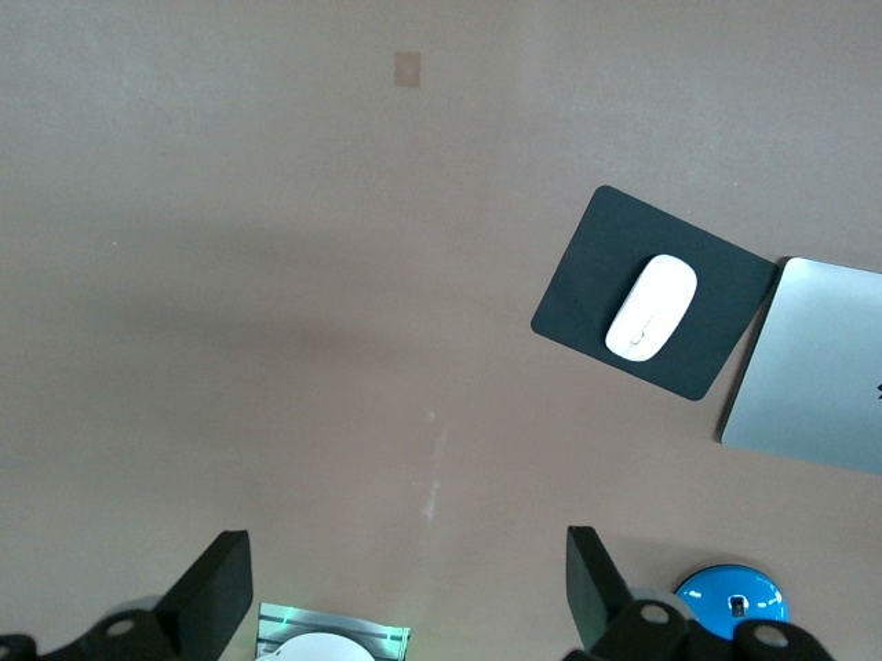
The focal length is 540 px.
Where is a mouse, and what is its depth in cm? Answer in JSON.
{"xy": [648, 320], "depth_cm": 52.7}
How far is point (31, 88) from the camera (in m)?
0.510
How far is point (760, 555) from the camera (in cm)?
63.7
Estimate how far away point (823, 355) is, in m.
0.555
